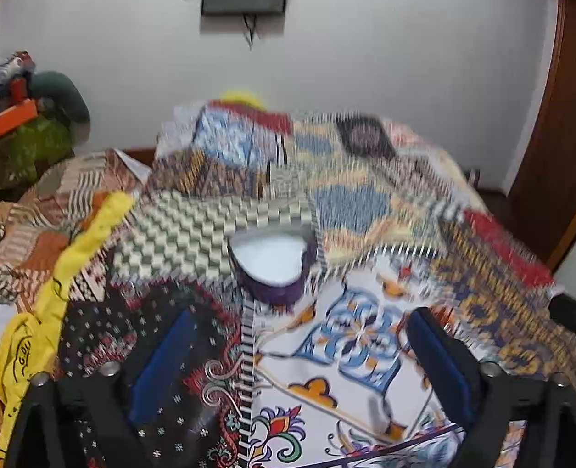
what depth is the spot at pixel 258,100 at 1.336 meters
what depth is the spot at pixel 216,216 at 0.380 meters
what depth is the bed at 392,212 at 0.368 meters
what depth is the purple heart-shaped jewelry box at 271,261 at 0.295 meters
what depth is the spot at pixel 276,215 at 0.385 meters
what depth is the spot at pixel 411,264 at 0.285 meters
